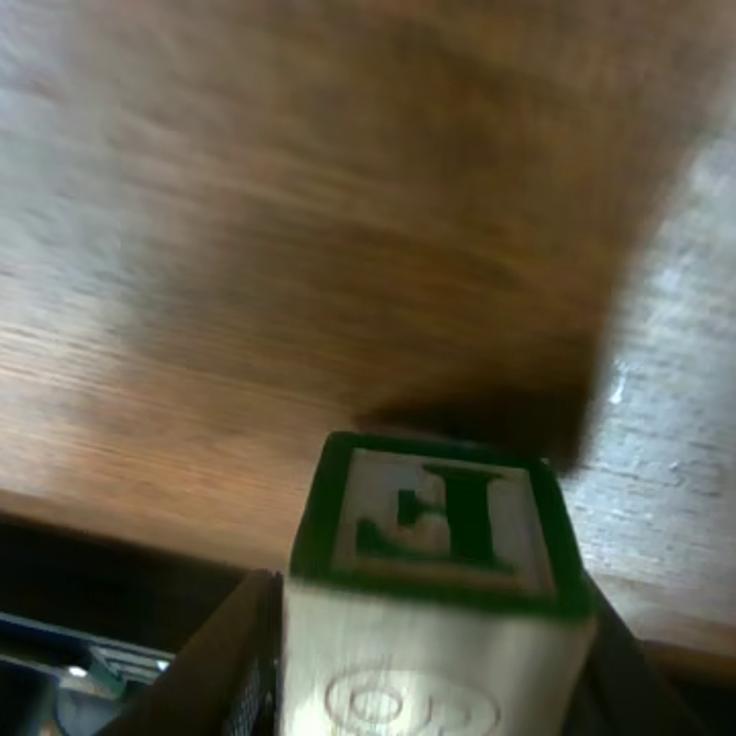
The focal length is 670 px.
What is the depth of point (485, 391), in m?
0.079
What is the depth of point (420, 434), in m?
0.090
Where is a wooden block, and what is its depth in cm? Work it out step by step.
Location: (438, 600)
Edges: (287, 583), (591, 593)
Size in the image = √((591 - 287)² + (593 - 583)²) = 304 px
True size ≈ 3.0 cm
Distance = focal length · true size / size in the image = 670 · 3.0 / 304 = 6.6 cm
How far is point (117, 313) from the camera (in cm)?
8.0
